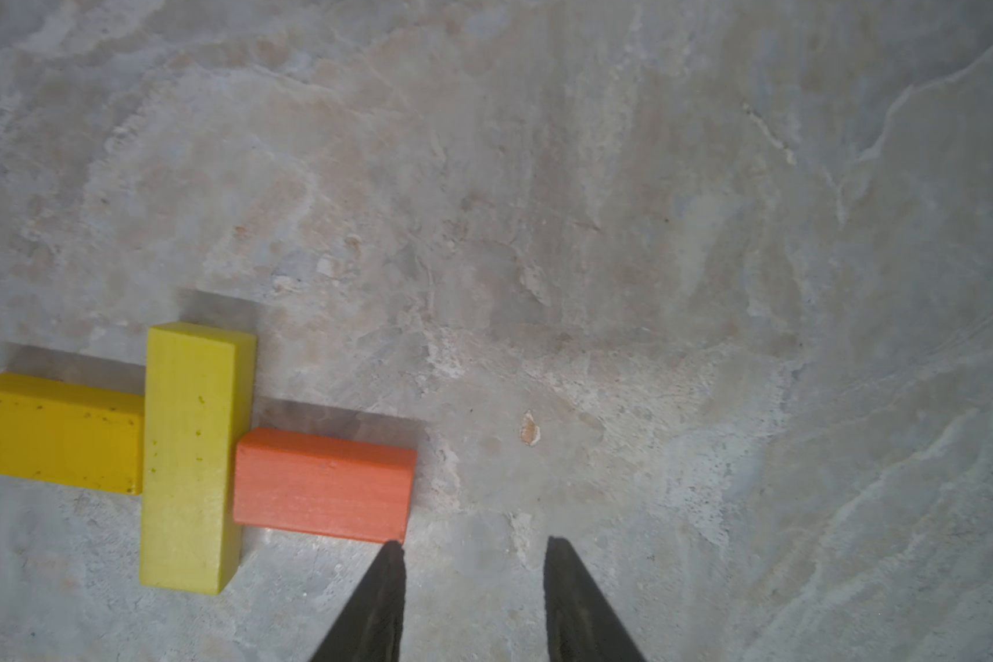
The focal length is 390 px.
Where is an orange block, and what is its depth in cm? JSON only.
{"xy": [323, 486], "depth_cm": 13.8}
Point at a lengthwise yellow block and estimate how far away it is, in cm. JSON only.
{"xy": [199, 360], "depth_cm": 13.1}
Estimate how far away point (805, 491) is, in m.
0.16
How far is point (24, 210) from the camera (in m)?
0.14
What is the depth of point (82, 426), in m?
0.13
